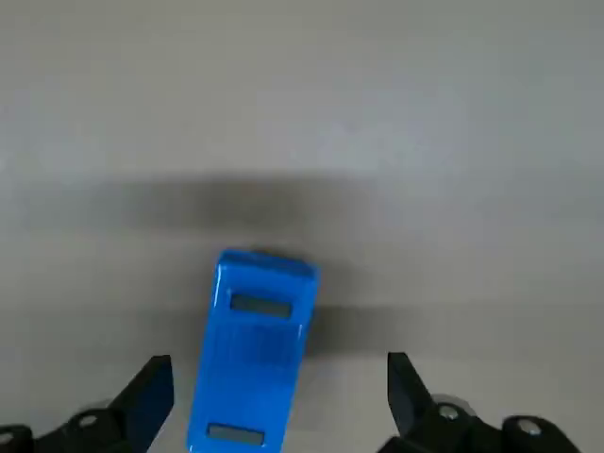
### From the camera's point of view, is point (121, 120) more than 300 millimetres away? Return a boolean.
false

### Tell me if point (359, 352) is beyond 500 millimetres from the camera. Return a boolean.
false

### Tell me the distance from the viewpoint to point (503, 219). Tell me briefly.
From the viewpoint of this photo, point (503, 219) is 203 millimetres away.

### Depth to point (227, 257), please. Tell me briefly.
From the lens, point (227, 257) is about 182 millimetres away.

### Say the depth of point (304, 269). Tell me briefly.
Along the camera's viewing axis, point (304, 269) is 187 millimetres out.

